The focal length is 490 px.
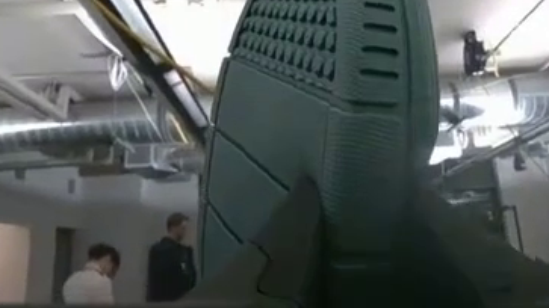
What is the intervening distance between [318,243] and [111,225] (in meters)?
5.498

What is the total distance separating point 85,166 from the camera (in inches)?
216.94

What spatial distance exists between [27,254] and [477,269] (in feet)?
18.936

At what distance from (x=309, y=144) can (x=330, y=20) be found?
2.7 centimetres

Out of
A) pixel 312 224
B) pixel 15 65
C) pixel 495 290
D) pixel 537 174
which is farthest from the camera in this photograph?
pixel 537 174

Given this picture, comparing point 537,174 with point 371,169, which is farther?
point 537,174

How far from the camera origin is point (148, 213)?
17.455 feet

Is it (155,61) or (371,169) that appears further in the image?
(155,61)

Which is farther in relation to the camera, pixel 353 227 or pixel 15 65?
pixel 15 65

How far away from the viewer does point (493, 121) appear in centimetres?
507.5

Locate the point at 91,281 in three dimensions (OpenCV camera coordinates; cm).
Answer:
(-122.5, 85.5, 349.8)

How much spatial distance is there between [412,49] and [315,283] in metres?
0.050

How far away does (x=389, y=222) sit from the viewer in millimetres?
91

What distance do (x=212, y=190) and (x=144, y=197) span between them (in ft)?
17.716

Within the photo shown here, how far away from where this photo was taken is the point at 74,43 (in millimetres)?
4109

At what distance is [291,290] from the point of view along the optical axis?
0.063 meters

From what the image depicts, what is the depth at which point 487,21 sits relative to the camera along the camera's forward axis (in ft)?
12.862

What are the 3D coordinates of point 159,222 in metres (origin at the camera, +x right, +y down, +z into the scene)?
(-1.179, 0.704, 5.292)

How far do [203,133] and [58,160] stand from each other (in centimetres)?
258.0

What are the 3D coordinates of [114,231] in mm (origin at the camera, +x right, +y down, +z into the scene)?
(-1625, 785, 5248)

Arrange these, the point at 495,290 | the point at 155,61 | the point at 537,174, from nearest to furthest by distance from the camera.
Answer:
1. the point at 495,290
2. the point at 155,61
3. the point at 537,174

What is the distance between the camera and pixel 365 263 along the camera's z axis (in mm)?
91

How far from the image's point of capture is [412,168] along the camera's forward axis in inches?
3.66
